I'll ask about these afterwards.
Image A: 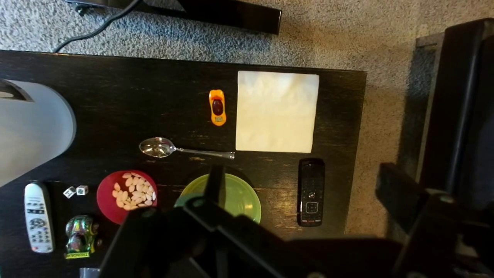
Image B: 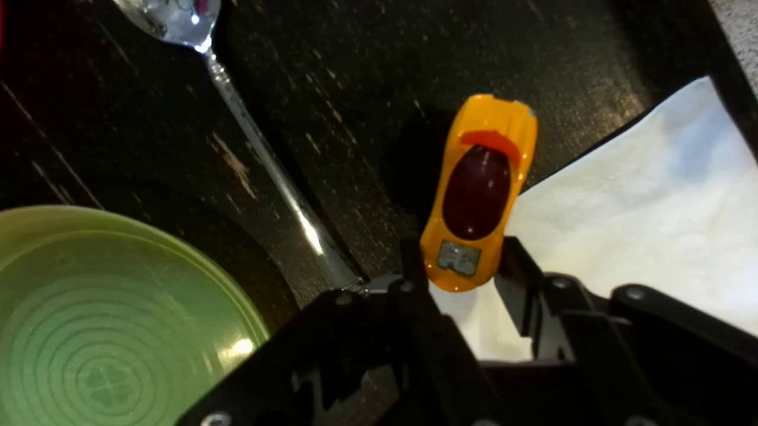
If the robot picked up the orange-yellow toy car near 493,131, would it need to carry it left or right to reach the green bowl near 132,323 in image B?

Left

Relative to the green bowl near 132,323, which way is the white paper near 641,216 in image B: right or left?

Right

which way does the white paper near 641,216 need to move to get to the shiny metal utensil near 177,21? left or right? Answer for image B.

Left

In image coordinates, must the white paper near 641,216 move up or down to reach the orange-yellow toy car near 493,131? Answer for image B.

Up

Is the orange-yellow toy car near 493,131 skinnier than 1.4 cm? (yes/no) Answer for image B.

No

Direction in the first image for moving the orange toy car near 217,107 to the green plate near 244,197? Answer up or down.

Down

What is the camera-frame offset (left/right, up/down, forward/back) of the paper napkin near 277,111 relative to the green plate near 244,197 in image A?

Right 7.1 cm, then up 18.6 cm, then back 3.4 cm

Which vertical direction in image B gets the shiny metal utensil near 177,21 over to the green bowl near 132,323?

Down

